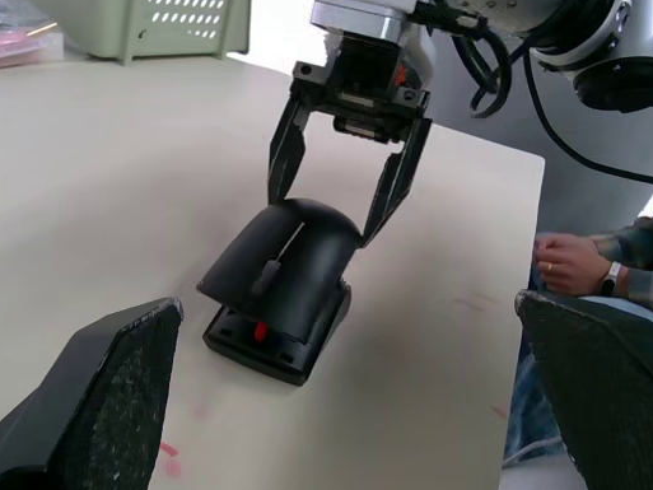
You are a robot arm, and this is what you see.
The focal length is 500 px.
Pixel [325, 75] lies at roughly 27.9 centimetres from the camera.
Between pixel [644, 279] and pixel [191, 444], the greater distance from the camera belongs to pixel [644, 279].
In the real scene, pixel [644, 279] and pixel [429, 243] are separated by 72.2 centimetres, point to point.
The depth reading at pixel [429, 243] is 41.2 centimetres.
